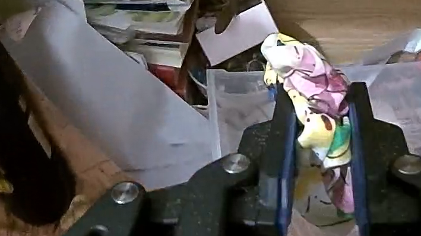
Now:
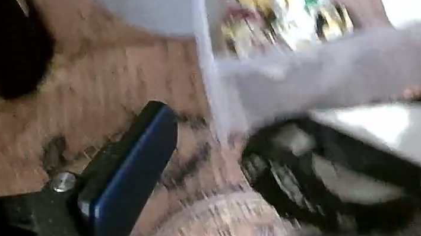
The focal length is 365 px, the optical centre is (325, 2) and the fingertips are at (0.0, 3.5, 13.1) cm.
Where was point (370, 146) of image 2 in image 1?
out of view
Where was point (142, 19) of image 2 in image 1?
[161, 172]
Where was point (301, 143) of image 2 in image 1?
out of view
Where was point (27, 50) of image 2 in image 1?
[47, 182]
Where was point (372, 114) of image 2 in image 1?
out of view
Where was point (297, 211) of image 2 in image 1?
out of view
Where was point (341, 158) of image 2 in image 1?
out of view
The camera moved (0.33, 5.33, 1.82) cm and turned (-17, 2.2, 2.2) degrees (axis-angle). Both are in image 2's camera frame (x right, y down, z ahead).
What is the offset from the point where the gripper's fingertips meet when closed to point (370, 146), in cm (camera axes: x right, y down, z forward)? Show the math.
Same point in image 1: out of view, so can't triangulate
Depth: about 15.9 cm
Right of the camera: about 2.1 cm
Down from the camera: about 6.6 cm
From the fingertips = (right, down, depth) - fingertips = (2.1, 6.6, 15.9) - (0.0, 3.5, 13.1) = (2.1, 3.1, 2.8) cm
Between the fingers? no
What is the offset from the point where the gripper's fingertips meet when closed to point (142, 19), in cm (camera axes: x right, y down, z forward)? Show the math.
Same point in image 1: (161, 172)
Lens distortion: too large to triangulate
Depth: about 25.3 cm
Right of the camera: about -13.9 cm
Down from the camera: about 1.3 cm
From the fingertips = (right, down, depth) - fingertips = (-13.9, 1.3, 25.3) - (0.0, 3.5, 13.1) = (-13.9, -2.2, 12.2) cm
Between the fingers? no
